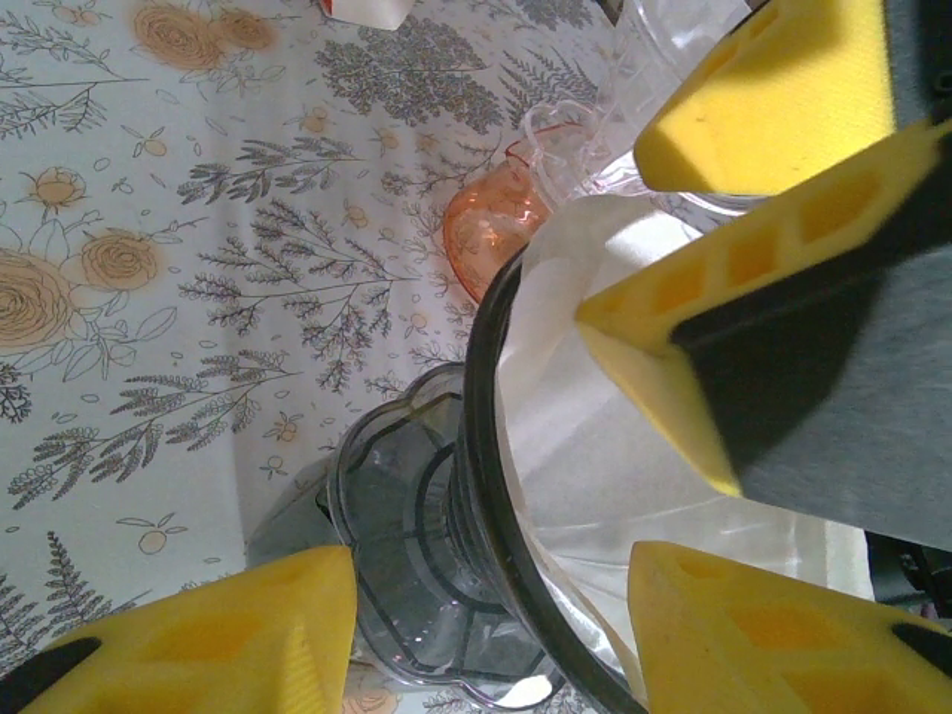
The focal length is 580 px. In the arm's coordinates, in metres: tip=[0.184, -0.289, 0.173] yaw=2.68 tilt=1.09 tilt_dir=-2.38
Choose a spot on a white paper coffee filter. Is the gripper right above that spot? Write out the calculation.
White paper coffee filter: pixel (600, 484)
Going straight down, the gripper lands at: (492, 570)
Gap right in the picture ≈ 0.058 m
Gap up in the picture ≈ 0.033 m
Picture right, in the arm's axes = (cos(yaw), sin(yaw)) = (cos(2.68), sin(2.68)) = (-0.895, 0.445)
Picture up, in the arm's axes = (-sin(yaw), cos(yaw)) = (-0.445, -0.895)
Move = gap right × picture right + gap up × picture up = 0.058 × (-0.895, 0.445) + 0.033 × (-0.445, -0.895) = (-0.067, -0.004) m
Goal = tip + move = (0.184, -0.289) + (-0.067, -0.004) = (0.117, -0.293) m
Distance to move = √((-0.067)² + (-0.004)²) = 0.067 m
Lined up (within 0.02 m)? 0.067 ≥ 0.02, so no
